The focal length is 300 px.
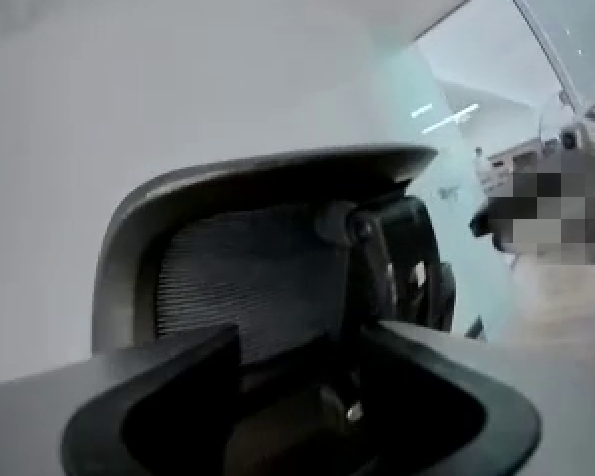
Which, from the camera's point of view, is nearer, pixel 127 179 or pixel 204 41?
pixel 127 179

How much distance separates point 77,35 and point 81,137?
0.518 metres

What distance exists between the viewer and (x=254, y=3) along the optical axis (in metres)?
1.527

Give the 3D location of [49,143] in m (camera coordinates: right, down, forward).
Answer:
(-0.918, -0.313, 0.901)

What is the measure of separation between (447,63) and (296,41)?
58.97 inches

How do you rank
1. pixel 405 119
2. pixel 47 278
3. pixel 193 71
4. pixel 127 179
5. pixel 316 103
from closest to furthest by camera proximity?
pixel 47 278, pixel 127 179, pixel 193 71, pixel 316 103, pixel 405 119

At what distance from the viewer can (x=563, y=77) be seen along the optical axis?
1.532 metres

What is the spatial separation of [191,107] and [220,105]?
0.140 metres

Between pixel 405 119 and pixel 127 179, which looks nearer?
pixel 127 179

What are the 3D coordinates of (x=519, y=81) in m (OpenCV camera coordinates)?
(1.797, -1.198, 1.882)

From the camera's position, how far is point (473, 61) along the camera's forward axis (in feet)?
6.787

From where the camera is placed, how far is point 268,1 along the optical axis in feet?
5.221

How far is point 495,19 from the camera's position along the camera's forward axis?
5.773 feet

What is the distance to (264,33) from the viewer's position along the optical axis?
152.2cm

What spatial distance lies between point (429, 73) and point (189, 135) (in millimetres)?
2299

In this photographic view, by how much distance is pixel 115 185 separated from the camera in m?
1.030

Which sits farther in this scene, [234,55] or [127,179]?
[234,55]

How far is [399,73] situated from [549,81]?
1.201m

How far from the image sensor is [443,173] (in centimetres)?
206.7

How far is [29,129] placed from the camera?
858mm

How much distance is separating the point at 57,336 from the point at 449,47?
317.1 cm

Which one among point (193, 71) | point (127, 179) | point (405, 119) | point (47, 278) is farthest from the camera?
point (405, 119)

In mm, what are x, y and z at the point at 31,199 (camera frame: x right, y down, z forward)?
(-918, -98, 852)
